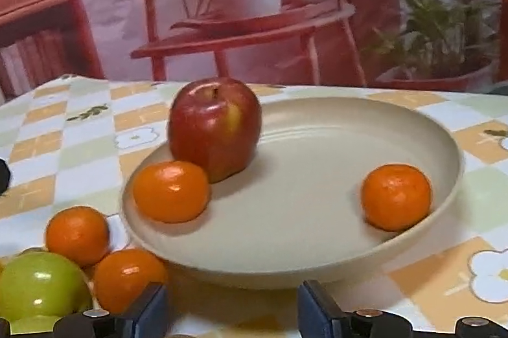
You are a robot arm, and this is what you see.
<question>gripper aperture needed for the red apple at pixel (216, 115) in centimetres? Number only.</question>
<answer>5.7</answer>
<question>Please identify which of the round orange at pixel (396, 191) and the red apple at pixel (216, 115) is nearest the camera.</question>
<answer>round orange</answer>
